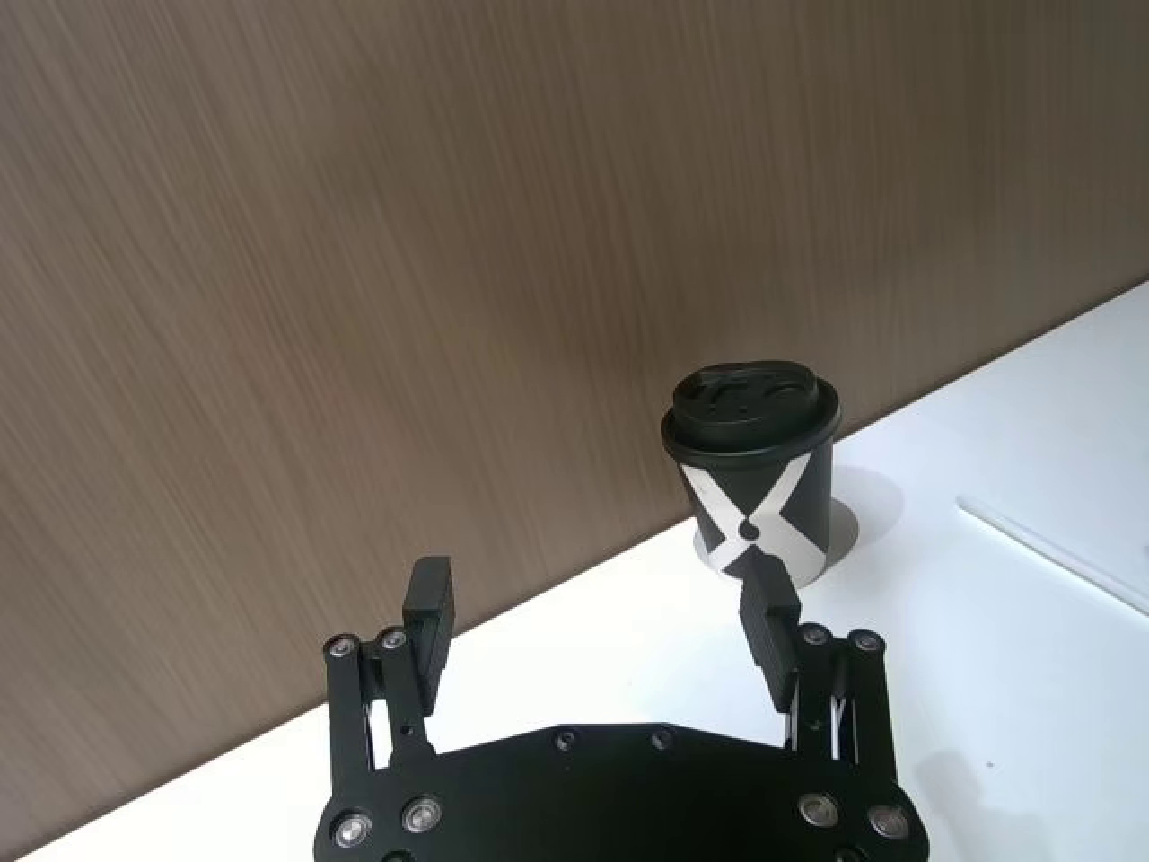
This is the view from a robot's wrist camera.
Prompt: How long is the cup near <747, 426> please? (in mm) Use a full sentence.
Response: Along its longest axis, the cup near <747, 426> measures 115 mm.

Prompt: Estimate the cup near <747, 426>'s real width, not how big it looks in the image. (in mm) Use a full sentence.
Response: Width-wise, the cup near <747, 426> comes in at 76 mm.

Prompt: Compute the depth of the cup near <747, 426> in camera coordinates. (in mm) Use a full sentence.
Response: Along the camera's viewing axis, the cup near <747, 426> is 330 mm out.

